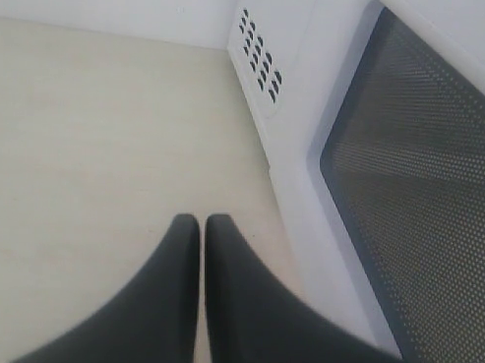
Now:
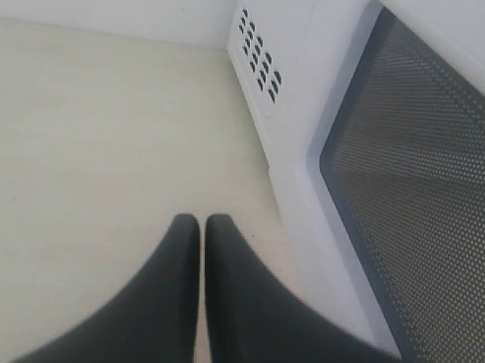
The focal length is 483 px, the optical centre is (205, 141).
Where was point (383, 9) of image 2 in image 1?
[384, 9]
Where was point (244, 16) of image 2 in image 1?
[245, 16]
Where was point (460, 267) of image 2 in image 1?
[461, 266]
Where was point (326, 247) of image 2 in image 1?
[326, 247]
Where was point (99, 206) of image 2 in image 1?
[100, 205]
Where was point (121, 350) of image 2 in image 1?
on the gripper
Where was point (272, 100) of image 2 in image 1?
[273, 100]
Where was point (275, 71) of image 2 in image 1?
[276, 71]
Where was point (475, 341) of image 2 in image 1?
[476, 341]
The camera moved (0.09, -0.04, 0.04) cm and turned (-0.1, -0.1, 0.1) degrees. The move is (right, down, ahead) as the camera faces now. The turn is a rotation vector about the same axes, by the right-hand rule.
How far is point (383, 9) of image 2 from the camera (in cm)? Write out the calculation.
Match in image 1: (384, 9)
Lens distortion: small
Corrected for the turn = (384, 9) rotated by (0.1, 0.1, -0.1) degrees = (385, 8)
Shift in x = 385 − 383 = 2 px, too small to triangulate
Depth by eye ≈ 28.1 cm
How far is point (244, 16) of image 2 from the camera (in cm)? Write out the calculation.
Match in image 1: (245, 16)
Lens distortion: small
Corrected for the turn = (245, 16) rotated by (0.1, 0.1, -0.1) degrees = (246, 15)
Shift in x = 246 − 244 = 2 px, too small to triangulate
Depth by eye ≈ 58.1 cm
